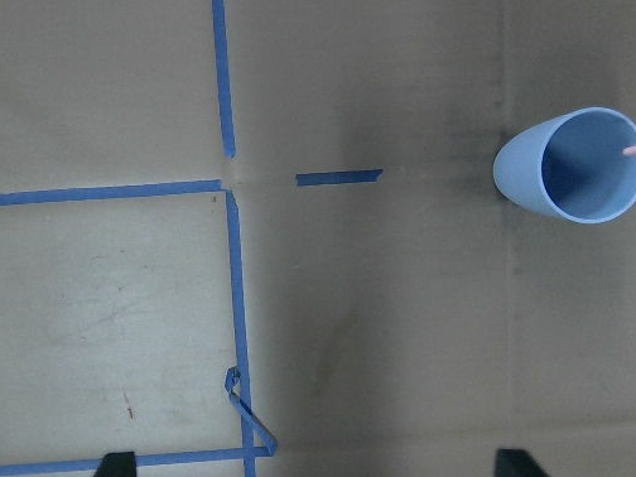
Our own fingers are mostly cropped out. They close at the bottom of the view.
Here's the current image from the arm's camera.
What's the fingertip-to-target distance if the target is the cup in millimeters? 414
